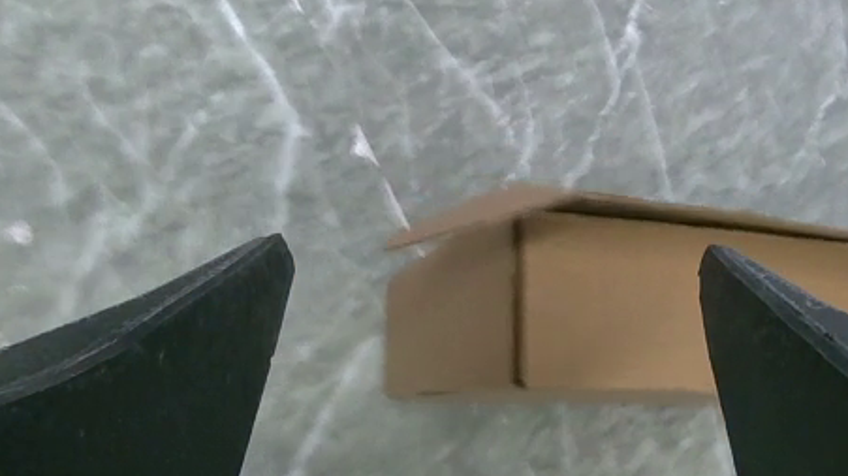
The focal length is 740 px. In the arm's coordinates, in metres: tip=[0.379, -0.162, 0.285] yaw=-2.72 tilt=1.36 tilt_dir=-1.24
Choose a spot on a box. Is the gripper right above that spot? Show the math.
Box: pixel (542, 292)
Spot straight below the gripper: (304, 422)
Offset right in the image ~ 0.049 m
Offset up in the image ~ 0.023 m
Image right, in the arm's axes = (cos(yaw), sin(yaw)) = (cos(-2.72), sin(-2.72)) = (-0.912, -0.409)
Image up, in the arm's axes = (-sin(yaw), cos(yaw)) = (0.409, -0.912)
Move = offset right * image right + offset up * image up = 0.049 * (-0.912, -0.409) + 0.023 * (0.409, -0.912) = (-0.035, -0.041) m
New position = tip + move = (0.379, -0.162) + (-0.035, -0.041) = (0.344, -0.203) m
Length of the move = sqrt((-0.035)**2 + (-0.041)**2) = 0.054 m
Lined up (within 0.02 m)? 0.054 >= 0.02, so no
